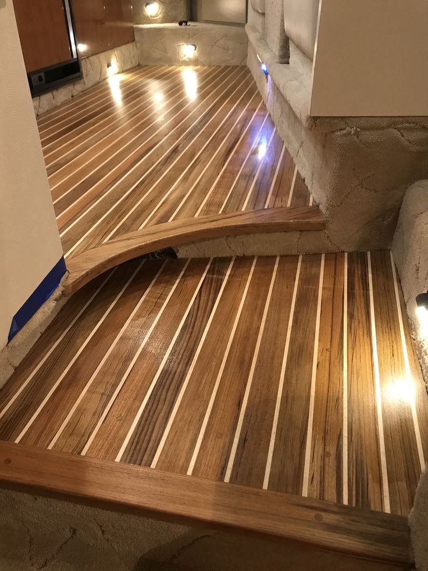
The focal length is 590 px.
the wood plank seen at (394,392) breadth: 6 cm
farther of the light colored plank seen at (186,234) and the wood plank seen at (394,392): the light colored plank
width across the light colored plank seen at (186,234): 6 cm
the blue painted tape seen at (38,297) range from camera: 130 cm
